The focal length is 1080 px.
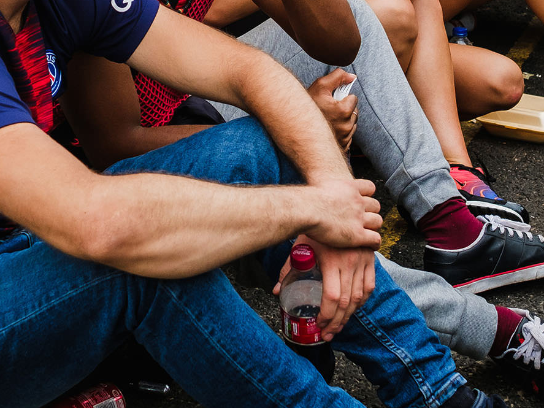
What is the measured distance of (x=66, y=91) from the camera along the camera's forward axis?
2659 mm

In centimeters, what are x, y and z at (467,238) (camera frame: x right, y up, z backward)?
(56, -10, -314)

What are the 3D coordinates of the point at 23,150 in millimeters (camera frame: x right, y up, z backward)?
(-427, 93, -1868)

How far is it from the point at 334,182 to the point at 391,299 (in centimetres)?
31

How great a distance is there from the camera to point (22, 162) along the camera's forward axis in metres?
1.86

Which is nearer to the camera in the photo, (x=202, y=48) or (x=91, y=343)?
(x=91, y=343)

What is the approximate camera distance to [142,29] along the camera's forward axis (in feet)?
8.29

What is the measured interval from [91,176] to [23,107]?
190 millimetres

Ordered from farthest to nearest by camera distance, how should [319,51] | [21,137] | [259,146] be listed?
[319,51], [259,146], [21,137]

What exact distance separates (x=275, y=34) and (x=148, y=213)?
1.43 meters

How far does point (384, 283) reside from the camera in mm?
2401

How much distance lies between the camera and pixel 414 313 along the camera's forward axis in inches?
95.1

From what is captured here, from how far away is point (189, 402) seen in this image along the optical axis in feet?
9.10

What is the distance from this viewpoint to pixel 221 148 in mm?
2270

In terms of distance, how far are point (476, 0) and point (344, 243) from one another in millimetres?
2637

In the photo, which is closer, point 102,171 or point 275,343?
point 275,343

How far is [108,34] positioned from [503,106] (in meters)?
1.87

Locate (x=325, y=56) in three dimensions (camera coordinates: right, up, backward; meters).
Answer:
(0.15, 0.42, -3.02)

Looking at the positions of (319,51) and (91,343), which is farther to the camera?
(319,51)

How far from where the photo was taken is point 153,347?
211 cm

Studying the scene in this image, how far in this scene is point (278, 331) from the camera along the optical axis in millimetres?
3024

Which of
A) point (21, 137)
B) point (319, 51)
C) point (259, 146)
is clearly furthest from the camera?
point (319, 51)

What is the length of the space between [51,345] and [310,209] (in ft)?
1.83
